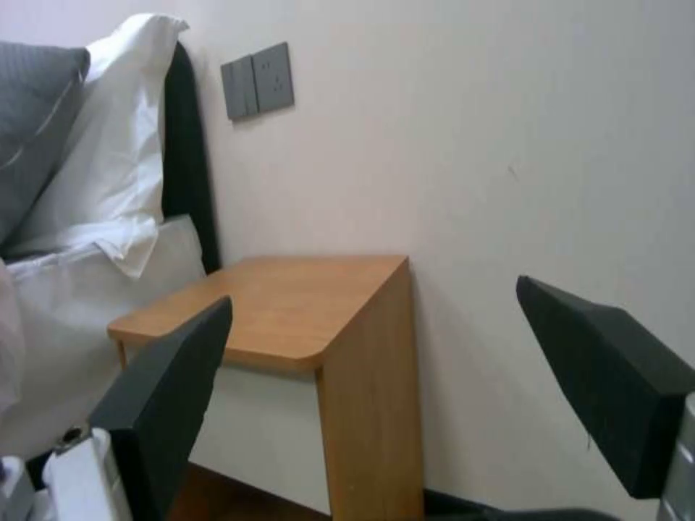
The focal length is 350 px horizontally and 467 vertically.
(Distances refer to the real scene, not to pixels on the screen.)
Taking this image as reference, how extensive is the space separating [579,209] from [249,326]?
1.620 ft

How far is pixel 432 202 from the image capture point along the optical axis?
24.41 inches

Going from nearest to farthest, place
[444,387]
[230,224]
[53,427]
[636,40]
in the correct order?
[636,40] → [53,427] → [444,387] → [230,224]

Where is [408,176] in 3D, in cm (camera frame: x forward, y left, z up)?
(63.1, -11.0, 11.6)

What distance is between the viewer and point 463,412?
2.225 ft

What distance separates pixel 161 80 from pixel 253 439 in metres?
0.621

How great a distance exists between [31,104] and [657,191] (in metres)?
0.970

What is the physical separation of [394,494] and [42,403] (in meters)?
0.561

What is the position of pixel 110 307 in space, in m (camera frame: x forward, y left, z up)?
(0.618, 0.420, -0.061)

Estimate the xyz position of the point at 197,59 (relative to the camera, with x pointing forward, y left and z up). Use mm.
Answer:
(788, 339, 344)

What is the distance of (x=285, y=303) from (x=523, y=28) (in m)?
0.460

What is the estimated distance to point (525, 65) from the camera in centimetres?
51.0

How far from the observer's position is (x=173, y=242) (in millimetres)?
738

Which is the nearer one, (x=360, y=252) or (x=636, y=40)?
(x=636, y=40)

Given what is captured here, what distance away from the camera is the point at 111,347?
2.014ft

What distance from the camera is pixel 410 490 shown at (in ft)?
2.211

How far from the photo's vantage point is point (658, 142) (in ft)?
1.499

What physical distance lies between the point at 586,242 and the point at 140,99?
843mm

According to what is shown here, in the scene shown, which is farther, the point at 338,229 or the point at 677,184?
the point at 338,229

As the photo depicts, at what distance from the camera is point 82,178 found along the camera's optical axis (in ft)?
2.178

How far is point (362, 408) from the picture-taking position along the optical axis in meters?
0.483

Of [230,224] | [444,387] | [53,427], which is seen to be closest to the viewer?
[53,427]
